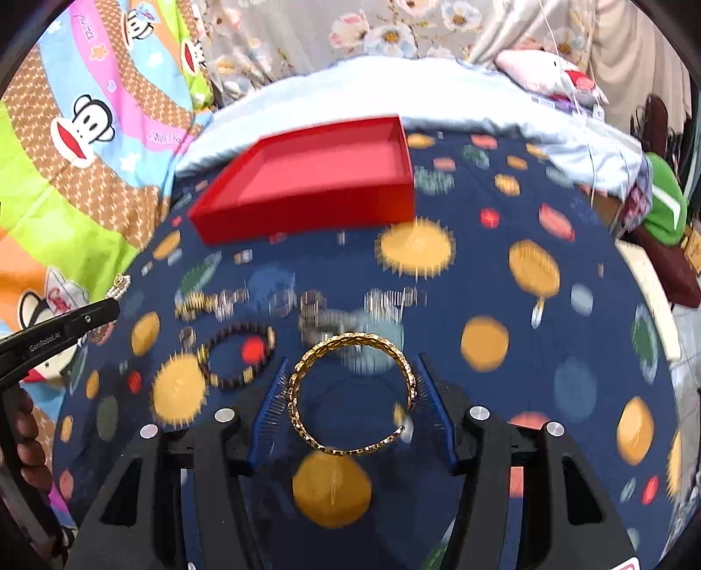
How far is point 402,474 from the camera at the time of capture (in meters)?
0.126

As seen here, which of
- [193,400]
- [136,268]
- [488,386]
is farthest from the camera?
[136,268]

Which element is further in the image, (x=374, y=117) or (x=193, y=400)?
(x=374, y=117)

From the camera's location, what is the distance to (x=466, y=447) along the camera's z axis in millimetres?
61

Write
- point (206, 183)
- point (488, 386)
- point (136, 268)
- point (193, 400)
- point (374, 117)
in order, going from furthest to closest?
1. point (206, 183)
2. point (374, 117)
3. point (136, 268)
4. point (193, 400)
5. point (488, 386)

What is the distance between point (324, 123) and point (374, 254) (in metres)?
0.291

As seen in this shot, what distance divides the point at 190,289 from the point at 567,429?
0.349 metres

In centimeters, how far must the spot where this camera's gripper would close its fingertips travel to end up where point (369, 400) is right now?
4.2

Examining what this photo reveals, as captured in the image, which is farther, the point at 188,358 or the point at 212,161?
the point at 212,161

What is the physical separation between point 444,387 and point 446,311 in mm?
109

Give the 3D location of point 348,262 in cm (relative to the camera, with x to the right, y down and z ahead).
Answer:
(-0.3, -2.8, 23.2)

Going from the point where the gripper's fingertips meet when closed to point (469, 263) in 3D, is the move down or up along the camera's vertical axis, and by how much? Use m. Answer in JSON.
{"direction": "up", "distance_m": 0.063}

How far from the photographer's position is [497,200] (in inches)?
10.12

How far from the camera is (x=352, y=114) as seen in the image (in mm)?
425

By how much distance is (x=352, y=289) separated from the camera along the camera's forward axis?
0.702 feet

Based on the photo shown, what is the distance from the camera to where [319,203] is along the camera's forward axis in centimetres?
23.6

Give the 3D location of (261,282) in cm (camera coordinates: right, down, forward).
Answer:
(-8.2, -1.2, 23.7)

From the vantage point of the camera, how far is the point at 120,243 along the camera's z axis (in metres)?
0.359

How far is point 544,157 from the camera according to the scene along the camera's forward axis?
33.0 cm

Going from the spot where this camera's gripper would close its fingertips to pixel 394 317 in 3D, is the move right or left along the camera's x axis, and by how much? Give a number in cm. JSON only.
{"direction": "right", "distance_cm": 2.9}

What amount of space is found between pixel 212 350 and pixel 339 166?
0.292 meters

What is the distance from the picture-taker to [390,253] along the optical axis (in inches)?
9.04

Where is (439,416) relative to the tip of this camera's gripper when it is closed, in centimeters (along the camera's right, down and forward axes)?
(2.5, 0.0, -5.6)

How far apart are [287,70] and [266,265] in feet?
3.889

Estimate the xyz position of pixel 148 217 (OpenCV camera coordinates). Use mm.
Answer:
(-401, -152, 408)

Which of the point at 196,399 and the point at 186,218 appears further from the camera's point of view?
the point at 186,218

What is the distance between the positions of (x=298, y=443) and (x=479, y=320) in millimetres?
147
